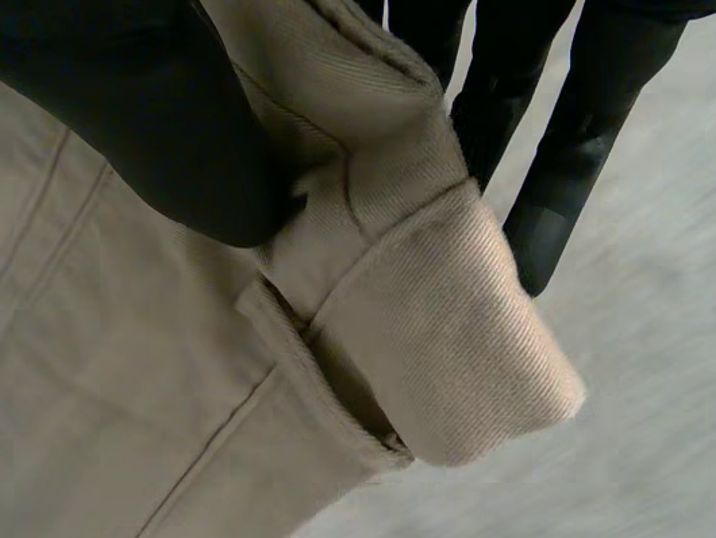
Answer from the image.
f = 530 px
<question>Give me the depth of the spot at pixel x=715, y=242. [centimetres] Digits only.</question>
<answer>58.0</answer>
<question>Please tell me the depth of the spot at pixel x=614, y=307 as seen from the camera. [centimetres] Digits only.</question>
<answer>59.3</answer>
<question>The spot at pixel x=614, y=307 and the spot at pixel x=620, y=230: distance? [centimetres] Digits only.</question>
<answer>8.7</answer>
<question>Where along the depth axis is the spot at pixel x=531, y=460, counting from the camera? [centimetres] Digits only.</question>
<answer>59.2</answer>
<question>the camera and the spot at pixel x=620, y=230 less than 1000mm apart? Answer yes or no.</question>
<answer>yes</answer>
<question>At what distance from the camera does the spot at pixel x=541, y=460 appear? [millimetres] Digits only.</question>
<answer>591</answer>
